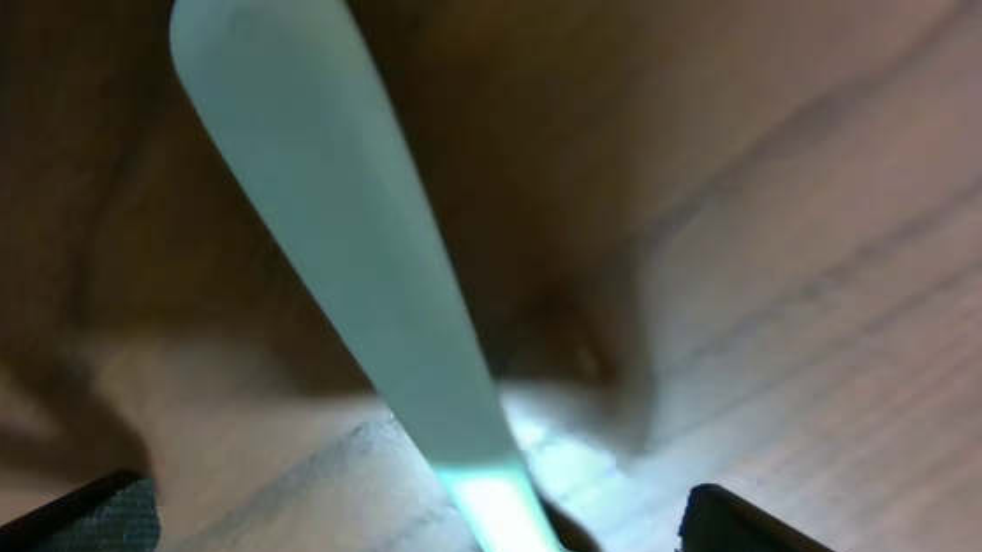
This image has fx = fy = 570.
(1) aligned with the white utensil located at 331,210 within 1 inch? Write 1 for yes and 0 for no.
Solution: 0
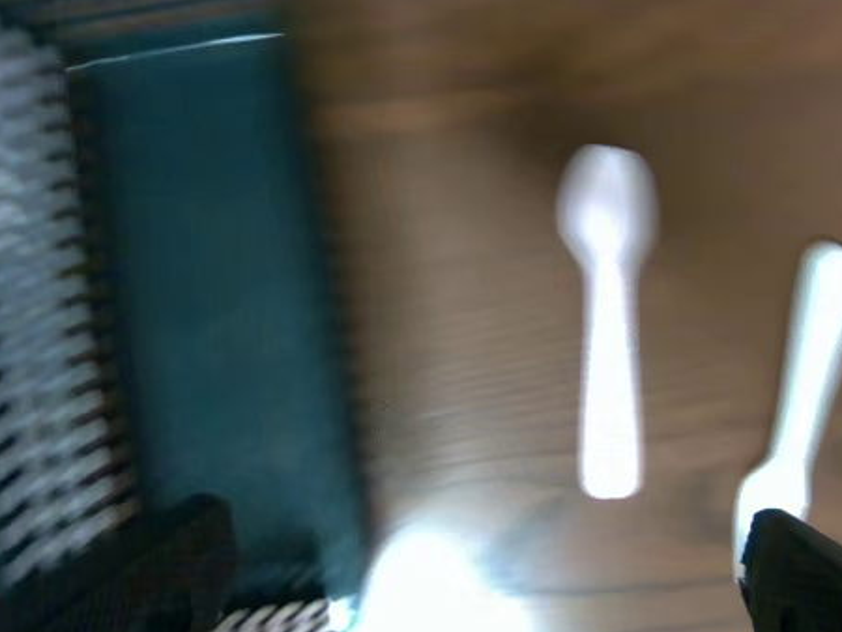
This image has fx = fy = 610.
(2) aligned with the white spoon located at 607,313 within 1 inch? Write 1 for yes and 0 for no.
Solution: 0
